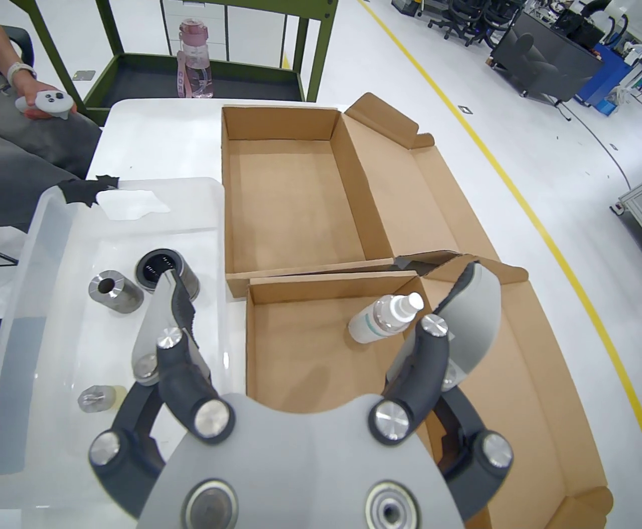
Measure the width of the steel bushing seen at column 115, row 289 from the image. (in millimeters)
38

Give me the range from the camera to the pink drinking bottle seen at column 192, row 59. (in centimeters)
68.9

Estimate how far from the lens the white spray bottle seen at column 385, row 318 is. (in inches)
9.1

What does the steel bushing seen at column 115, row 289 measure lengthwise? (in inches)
2.3

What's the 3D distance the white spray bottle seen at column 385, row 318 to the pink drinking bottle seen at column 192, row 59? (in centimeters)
91.0

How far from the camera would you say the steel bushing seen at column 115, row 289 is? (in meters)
0.256

